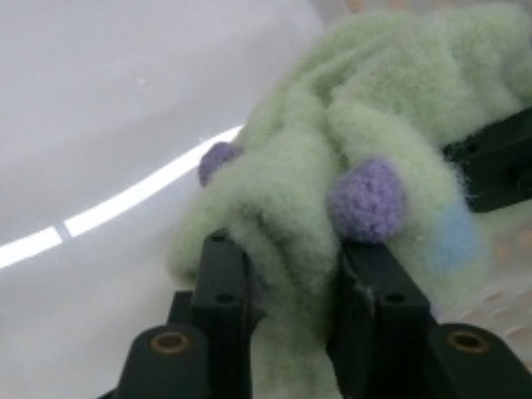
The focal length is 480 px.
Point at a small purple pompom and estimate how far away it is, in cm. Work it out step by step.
Location: (366, 200)
Endpoints: (351, 171), (385, 240)
Size in the image = √((385 − 351)² + (240 − 171)²) = 77 px
Actual size ≈ 1.4 cm
Distance from the camera = focal length × actual size / size in the image = 480 × 1.4 / 77 = 8.7 cm
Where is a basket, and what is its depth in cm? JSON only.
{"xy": [9, 96], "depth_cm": 16.4}
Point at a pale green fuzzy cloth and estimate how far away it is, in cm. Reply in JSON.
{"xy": [404, 80], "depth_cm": 10.1}
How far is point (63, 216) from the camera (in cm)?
16.0
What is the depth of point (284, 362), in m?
0.10
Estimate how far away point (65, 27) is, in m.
0.18
